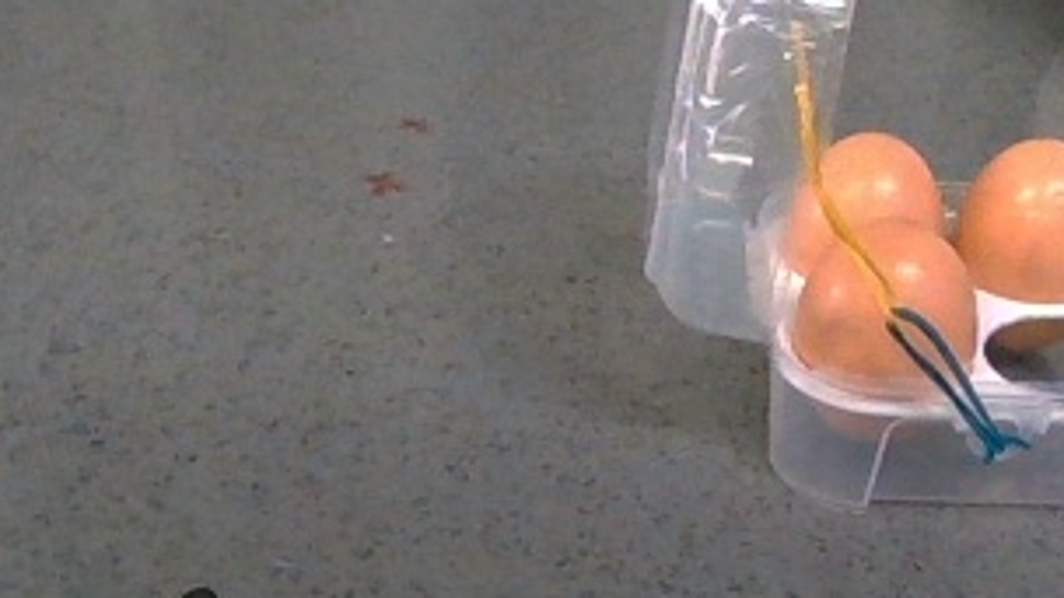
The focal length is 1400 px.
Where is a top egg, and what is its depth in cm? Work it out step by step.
Pixel: (1041, 222)
Endpoints: (1037, 141), (1037, 302)
Size in pixels = 302 − 141 = 161 px
True size ≈ 4.2 cm
Depth = focal length × true size ÷ size in pixels = 1400 × 4.2 ÷ 161 = 36.5 cm
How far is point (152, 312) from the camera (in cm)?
38.8
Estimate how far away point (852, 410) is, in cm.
31.3
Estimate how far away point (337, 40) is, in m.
0.571
